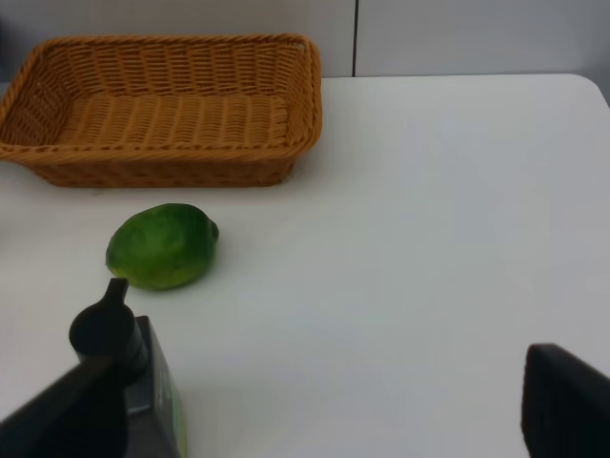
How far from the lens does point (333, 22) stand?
2.160 ft

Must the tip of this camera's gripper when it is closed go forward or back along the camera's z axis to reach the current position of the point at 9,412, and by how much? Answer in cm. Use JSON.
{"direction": "back", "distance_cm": 3.0}

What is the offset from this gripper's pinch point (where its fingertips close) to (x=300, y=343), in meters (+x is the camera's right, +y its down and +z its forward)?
(-0.008, 0.055, 0.317)

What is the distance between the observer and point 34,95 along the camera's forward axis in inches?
23.15

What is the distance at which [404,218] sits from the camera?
1.739ft

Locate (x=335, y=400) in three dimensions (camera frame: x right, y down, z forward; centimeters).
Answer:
(1.9, 11.8, 40.7)

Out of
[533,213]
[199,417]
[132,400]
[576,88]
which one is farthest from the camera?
[576,88]

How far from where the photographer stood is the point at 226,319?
45.2 cm

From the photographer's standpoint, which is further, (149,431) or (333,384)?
(333,384)

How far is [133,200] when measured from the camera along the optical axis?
542 mm

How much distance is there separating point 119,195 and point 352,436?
310mm

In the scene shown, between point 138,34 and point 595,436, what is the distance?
627 millimetres

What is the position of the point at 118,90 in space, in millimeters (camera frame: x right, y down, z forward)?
(-214, -160, 661)

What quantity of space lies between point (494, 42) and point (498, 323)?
1.225 feet

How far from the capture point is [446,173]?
57.2 cm

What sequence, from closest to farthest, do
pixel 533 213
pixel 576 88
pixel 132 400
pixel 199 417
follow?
pixel 132 400 → pixel 199 417 → pixel 533 213 → pixel 576 88

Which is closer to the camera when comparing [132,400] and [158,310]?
[132,400]

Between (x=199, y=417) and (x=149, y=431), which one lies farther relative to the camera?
(x=199, y=417)

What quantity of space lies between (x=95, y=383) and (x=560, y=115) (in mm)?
634

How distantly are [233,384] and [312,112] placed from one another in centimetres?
24.8

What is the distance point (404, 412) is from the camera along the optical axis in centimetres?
40.2

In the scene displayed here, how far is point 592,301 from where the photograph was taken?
1.532 feet

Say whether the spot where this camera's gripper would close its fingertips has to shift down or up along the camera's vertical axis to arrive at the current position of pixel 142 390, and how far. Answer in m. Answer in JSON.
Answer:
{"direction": "down", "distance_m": 0.050}

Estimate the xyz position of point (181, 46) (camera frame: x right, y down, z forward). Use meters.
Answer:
(-0.136, -0.200, 0.632)

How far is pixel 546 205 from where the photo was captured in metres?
0.542

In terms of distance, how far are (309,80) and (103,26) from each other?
260 millimetres

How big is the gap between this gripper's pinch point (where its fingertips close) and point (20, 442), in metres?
0.056
